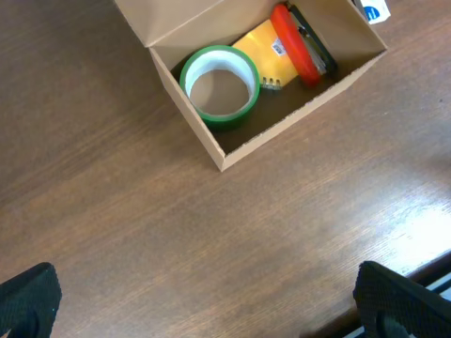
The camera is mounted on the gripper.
Is the pointing axis of your fingers within 2 cm of the tape roll at (215, 57)? nope
Along the gripper's pointing direction, how far is the fingertip plane from the tape roll at (215, 57), in centimeters? Just the number. 30.7
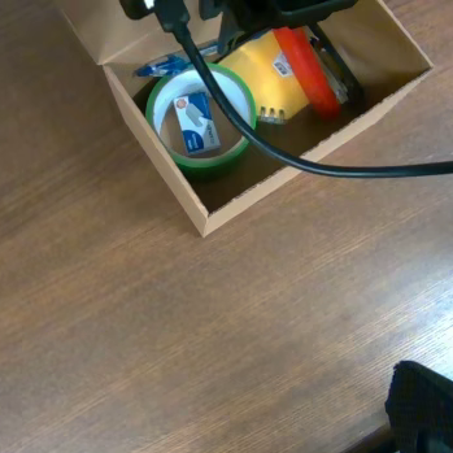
Is the pointing axis of your fingers within 4.7 cm of the tape roll? yep
Along the gripper's pointing direction, how far is the fingertip plane from the tape roll, in centimeters? Just the number. 30.7
